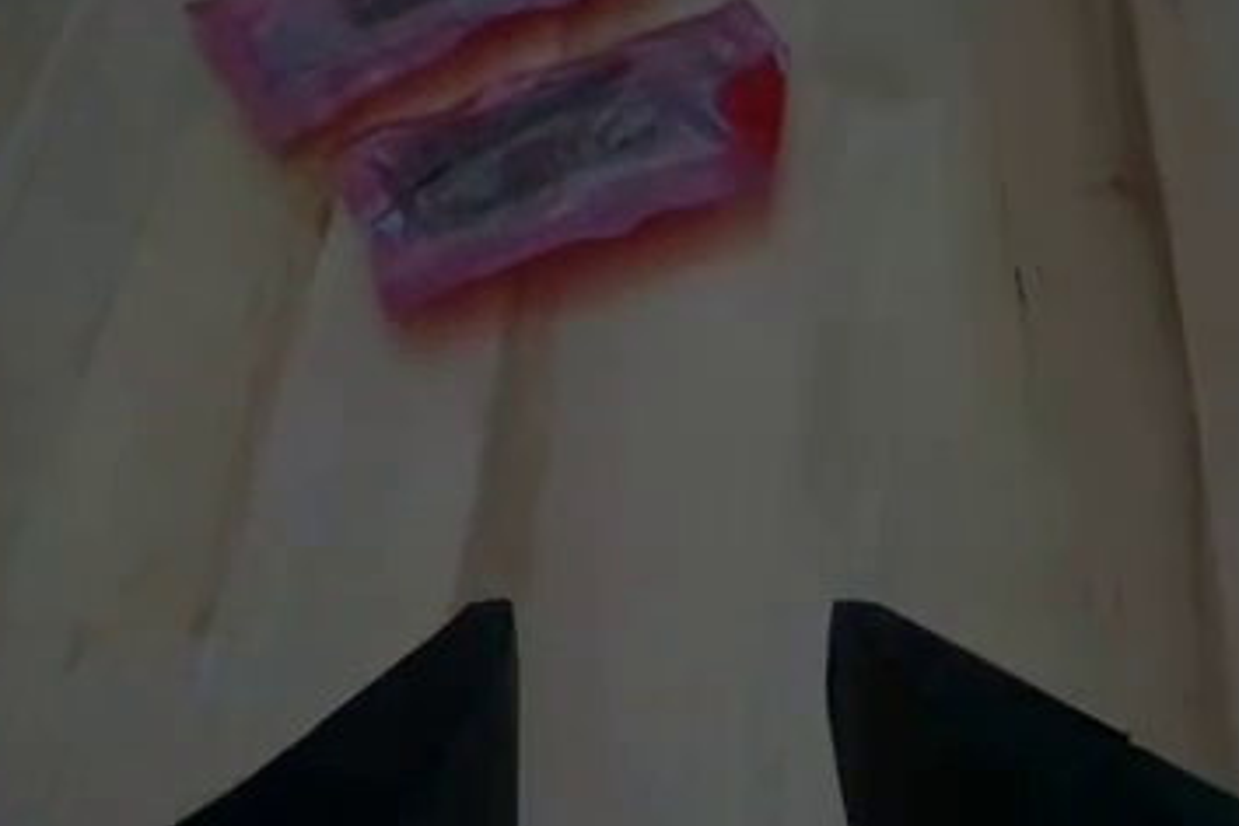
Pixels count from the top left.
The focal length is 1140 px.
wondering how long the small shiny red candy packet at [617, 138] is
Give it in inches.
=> Approximately 4.0 inches
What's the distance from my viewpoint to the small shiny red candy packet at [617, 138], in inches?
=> Approximately 10.1 inches
